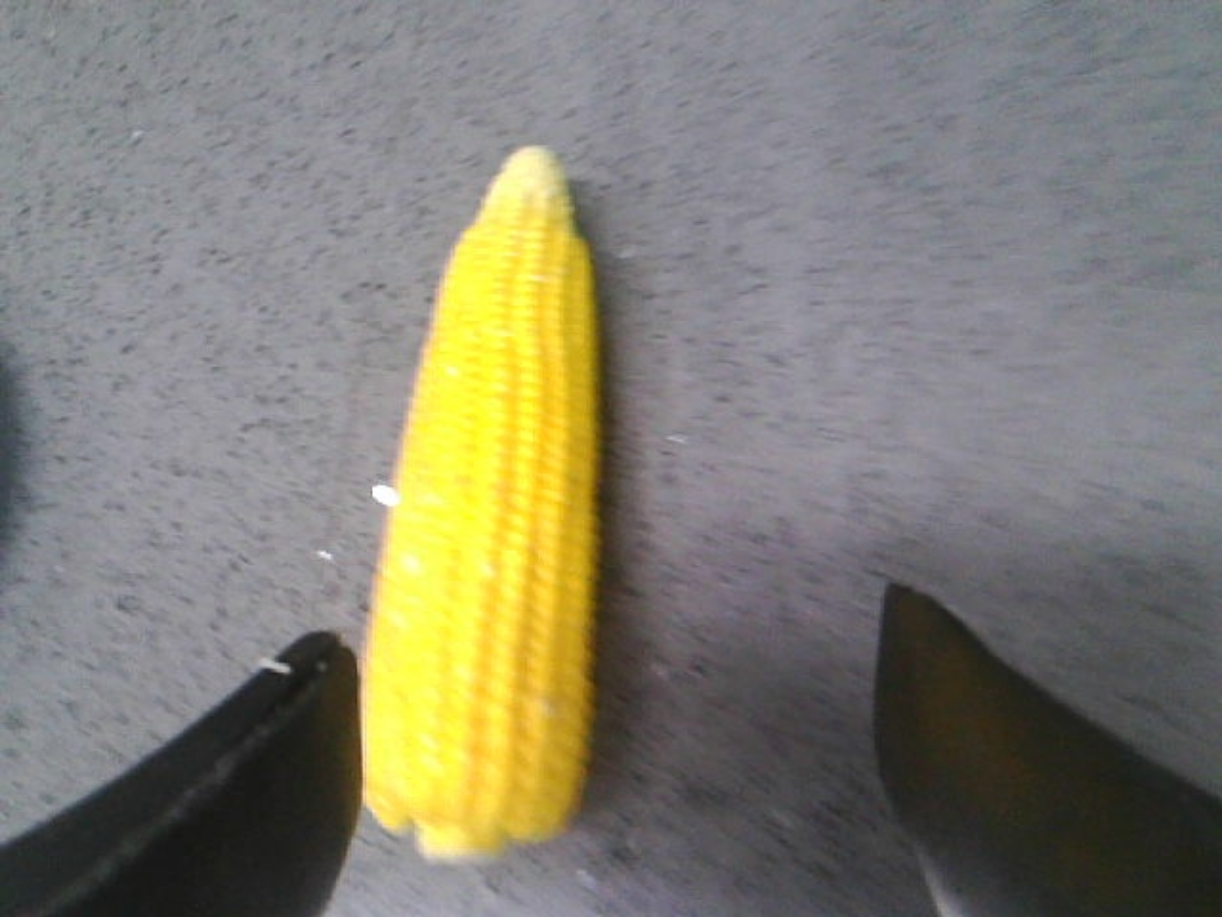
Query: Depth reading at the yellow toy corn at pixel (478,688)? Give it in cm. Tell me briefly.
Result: The yellow toy corn at pixel (478,688) is at a depth of 20.0 cm.
